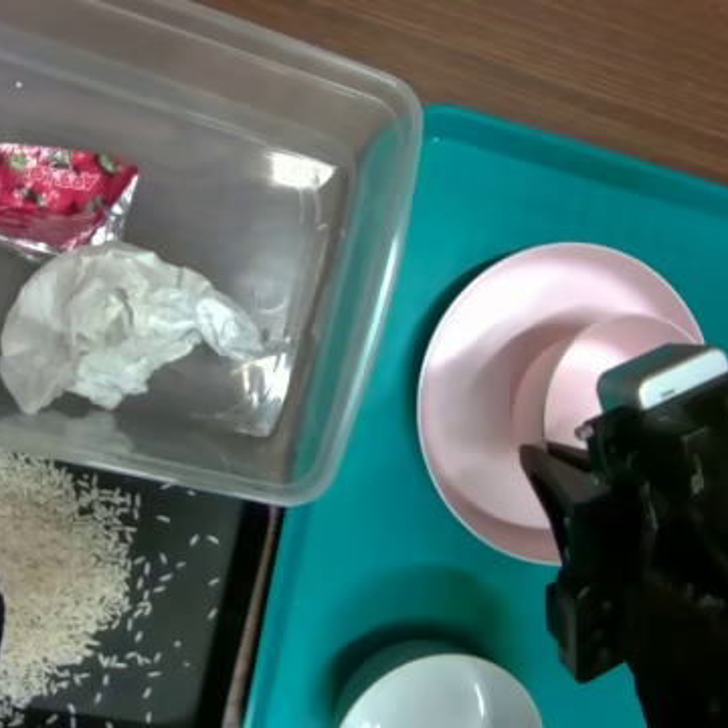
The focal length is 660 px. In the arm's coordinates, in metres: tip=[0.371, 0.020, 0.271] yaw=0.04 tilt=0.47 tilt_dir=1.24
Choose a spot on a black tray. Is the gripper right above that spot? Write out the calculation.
Black tray: at (191, 627)
Going straight down, the gripper lands at: (226, 417)
Gap right in the picture ≈ -0.020 m
Gap up in the picture ≈ -0.118 m
Picture right, in the arm's axes = (cos(yaw), sin(yaw)) = (cos(0.04), sin(0.04)) = (0.999, 0.040)
Picture up, in the arm's axes = (-sin(yaw), cos(yaw)) = (-0.040, 0.999)
Move = gap right * picture right + gap up * picture up = -0.020 * (0.999, 0.040) + (-0.118) * (-0.040, 0.999) = (-0.015, -0.119) m
New position = tip + move = (0.371, 0.020) + (-0.015, -0.119) = (0.356, -0.099) m
Distance to move = sqrt((-0.015)^2 + (-0.119)^2) = 0.120 m
Lined up (within 0.02 m)? 0.120 >= 0.02, so no
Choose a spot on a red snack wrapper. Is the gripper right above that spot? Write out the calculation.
Red snack wrapper: at (39, 195)
Going straight down, the gripper lands at: (226, 417)
Gap right in the picture ≈ -0.094 m
Gap up in the picture ≈ 0.115 m
Picture right, in the arm's axes = (cos(yaw), sin(yaw)) = (cos(0.04), sin(0.04)) = (0.999, 0.040)
Picture up, in the arm's axes = (-sin(yaw), cos(yaw)) = (-0.040, 0.999)
Move = gap right * picture right + gap up * picture up = -0.094 * (0.999, 0.040) + 0.115 * (-0.040, 0.999) = (-0.099, 0.111) m
New position = tip + move = (0.371, 0.020) + (-0.099, 0.111) = (0.272, 0.131) m
Distance to move = sqrt((-0.099)^2 + 0.111^2) = 0.149 m
Lined up (within 0.02 m)? 0.149 >= 0.02, so no
